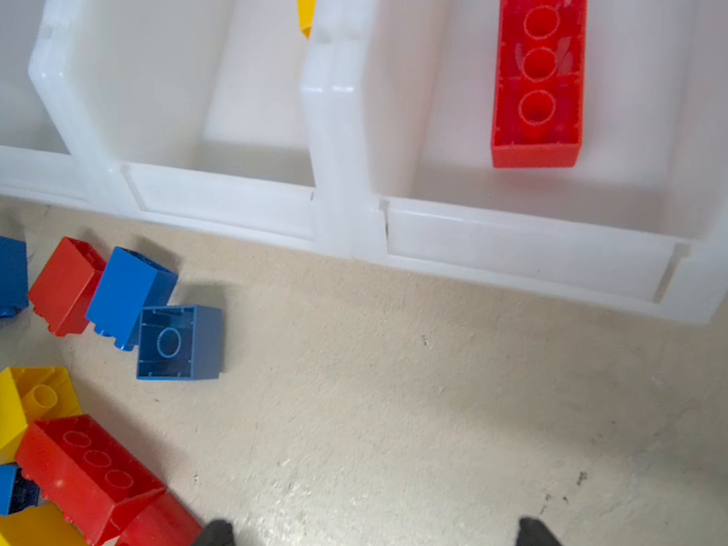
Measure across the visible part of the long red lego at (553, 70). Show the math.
Physical size ≈ 3.1 cm
Edge pixels: (497, 69), (584, 72)
Size in pixels = √((584 - 497)² + (72 - 69)²) = 87 px
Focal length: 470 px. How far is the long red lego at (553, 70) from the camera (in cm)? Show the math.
Distance from the camera = focal length · physical size / size in pixels = 470 · 3.1 / 87 = 16.7 cm
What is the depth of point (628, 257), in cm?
14.3
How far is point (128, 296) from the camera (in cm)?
23.6
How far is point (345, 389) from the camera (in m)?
0.210
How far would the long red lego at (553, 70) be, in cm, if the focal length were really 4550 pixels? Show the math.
Distance from the camera = focal length · physical size / size in pixels = 4550 · 3.1 / 87 = 162.1 cm
